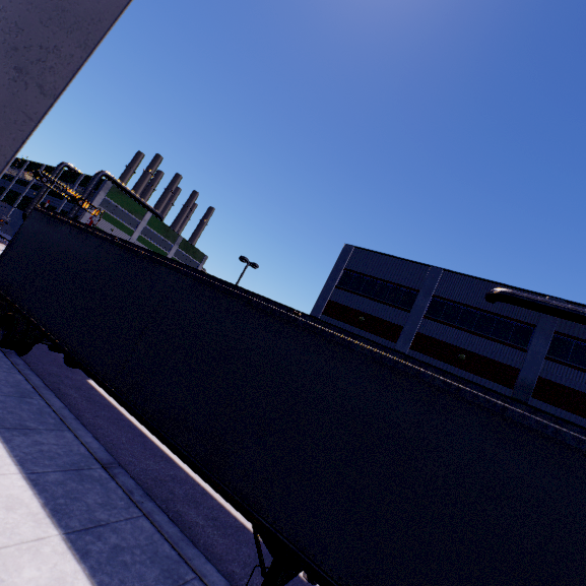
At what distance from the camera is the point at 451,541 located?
3305mm

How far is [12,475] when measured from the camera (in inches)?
173

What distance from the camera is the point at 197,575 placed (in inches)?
166

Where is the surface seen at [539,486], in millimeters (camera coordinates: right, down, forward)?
(2511, 1976, 3191)

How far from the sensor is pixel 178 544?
4.57 meters

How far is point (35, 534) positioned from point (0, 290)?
331 inches

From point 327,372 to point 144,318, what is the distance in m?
4.05

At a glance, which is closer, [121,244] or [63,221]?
[121,244]

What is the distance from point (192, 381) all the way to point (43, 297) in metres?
5.71

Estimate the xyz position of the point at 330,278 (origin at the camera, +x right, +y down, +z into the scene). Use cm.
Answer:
(345, -125, 2961)

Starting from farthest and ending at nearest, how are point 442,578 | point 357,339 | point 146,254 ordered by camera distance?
point 146,254, point 357,339, point 442,578

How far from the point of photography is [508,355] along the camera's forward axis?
21.7 metres

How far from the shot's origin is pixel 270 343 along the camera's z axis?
515 centimetres

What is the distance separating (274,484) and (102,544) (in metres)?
2.20

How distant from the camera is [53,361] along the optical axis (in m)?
10.2

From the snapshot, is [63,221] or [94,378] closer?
[94,378]

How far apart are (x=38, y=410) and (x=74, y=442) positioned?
45.6 inches

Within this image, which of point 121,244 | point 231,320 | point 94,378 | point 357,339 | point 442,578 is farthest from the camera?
point 121,244

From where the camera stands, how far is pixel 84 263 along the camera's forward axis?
27.1 ft

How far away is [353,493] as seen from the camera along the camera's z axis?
3854 millimetres

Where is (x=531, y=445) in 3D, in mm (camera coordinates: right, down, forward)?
(2536, 1621, 3347)

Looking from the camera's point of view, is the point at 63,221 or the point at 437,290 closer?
the point at 63,221

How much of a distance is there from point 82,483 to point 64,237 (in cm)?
692
